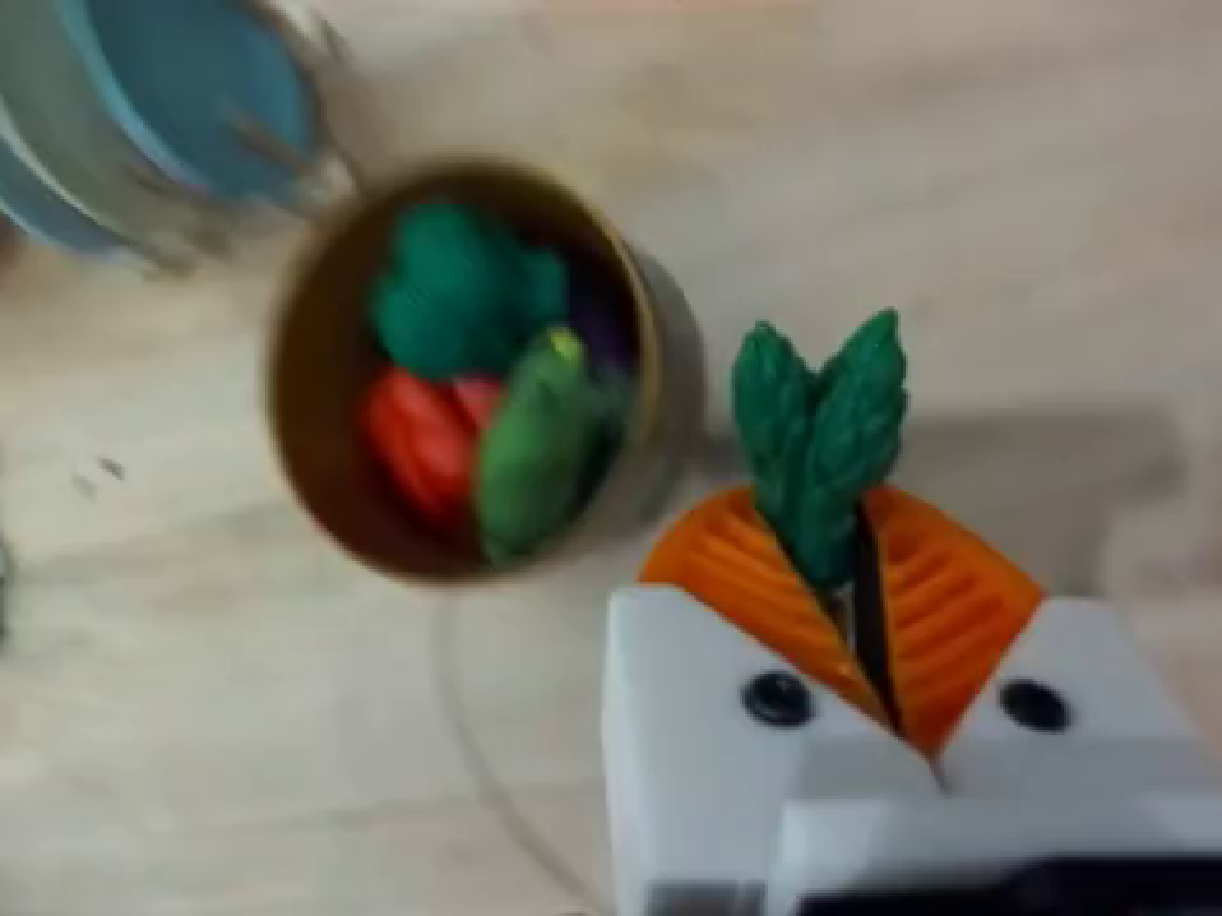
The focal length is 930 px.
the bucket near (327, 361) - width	16.9 cm
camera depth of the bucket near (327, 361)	34.3 cm
